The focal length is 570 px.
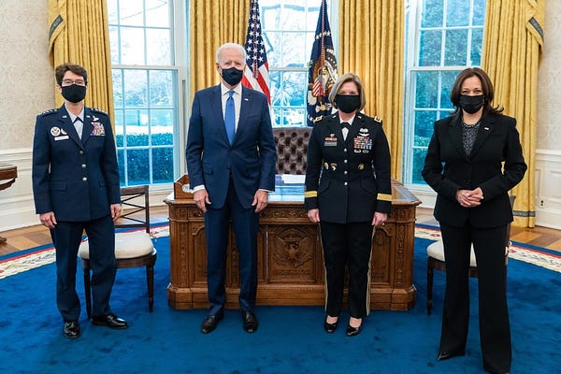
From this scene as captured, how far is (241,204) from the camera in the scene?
3.16 metres

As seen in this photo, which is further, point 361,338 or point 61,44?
point 61,44

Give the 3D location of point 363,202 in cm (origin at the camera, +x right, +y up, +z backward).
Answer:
(44, -8, -302)

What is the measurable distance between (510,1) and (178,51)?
3696 mm

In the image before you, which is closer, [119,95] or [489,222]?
[489,222]

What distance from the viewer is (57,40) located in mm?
5734

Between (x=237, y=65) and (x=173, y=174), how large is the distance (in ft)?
13.7

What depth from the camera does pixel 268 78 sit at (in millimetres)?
6664

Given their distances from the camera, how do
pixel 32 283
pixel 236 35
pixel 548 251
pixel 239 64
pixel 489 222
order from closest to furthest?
pixel 489 222, pixel 239 64, pixel 32 283, pixel 548 251, pixel 236 35

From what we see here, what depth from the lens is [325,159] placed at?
3.10 m

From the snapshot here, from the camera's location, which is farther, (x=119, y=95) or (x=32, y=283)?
(x=119, y=95)

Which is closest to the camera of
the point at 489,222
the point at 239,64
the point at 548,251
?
the point at 489,222

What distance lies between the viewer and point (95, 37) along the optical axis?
5.93m

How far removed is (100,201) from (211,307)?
2.92ft

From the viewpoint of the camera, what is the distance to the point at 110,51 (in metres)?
6.29

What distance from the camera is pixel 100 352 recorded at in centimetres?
301

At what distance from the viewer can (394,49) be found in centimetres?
656

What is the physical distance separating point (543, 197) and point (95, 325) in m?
4.79

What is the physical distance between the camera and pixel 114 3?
6.40 meters

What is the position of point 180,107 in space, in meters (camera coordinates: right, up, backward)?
(-1.19, 0.95, -6.82)

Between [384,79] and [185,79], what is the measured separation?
2349 mm

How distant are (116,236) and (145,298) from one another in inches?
18.8

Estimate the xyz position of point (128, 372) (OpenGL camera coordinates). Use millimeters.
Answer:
(-743, -908, -2789)
